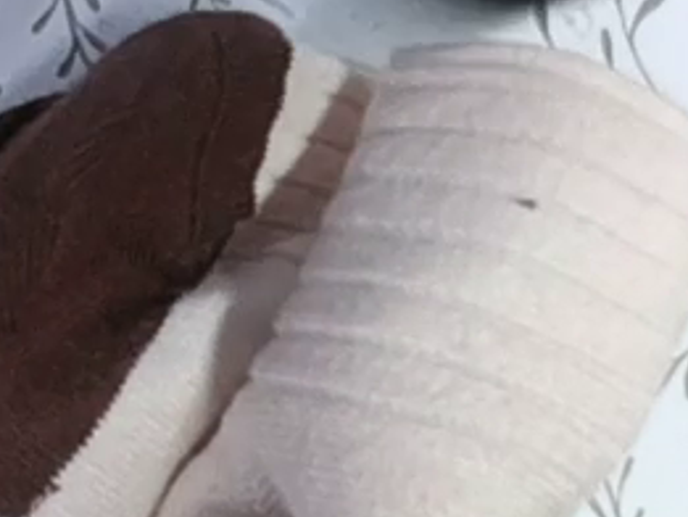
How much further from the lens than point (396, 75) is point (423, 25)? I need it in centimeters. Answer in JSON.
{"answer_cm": 3.4}
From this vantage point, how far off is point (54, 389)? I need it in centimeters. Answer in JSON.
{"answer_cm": 9.0}
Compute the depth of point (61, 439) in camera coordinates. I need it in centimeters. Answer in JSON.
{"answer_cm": 9.0}
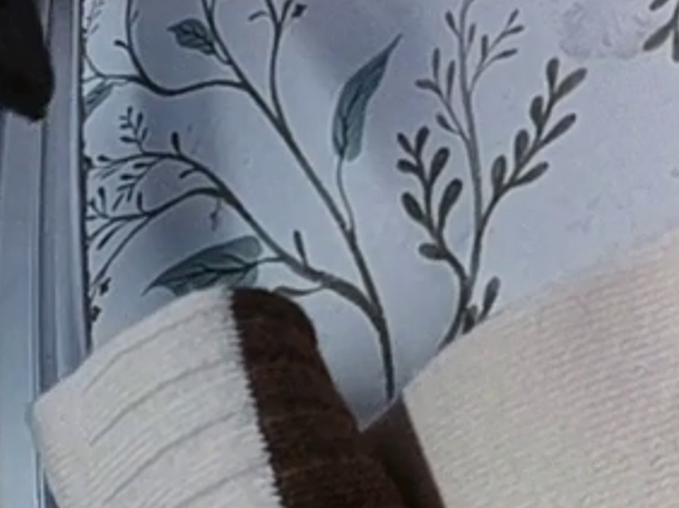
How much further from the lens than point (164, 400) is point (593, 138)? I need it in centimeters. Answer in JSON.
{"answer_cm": 2.5}
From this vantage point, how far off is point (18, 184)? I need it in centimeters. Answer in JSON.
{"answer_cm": 24.5}
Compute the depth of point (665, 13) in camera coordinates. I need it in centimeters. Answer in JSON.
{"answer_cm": 12.4}
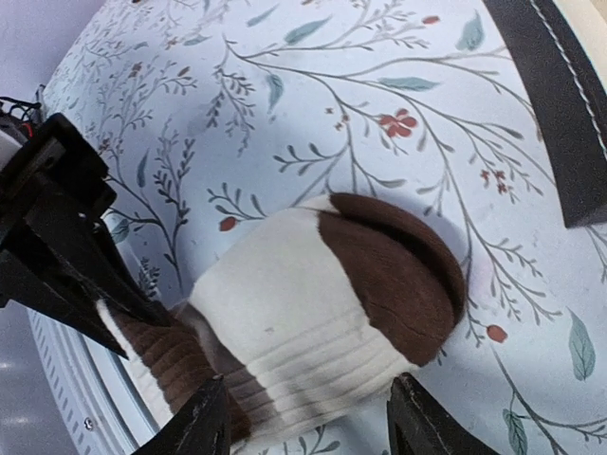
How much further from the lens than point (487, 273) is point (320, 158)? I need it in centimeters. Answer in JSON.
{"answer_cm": 3.9}
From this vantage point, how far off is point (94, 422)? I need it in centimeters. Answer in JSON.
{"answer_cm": 16.4}
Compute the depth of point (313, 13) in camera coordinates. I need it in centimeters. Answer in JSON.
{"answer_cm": 16.7}
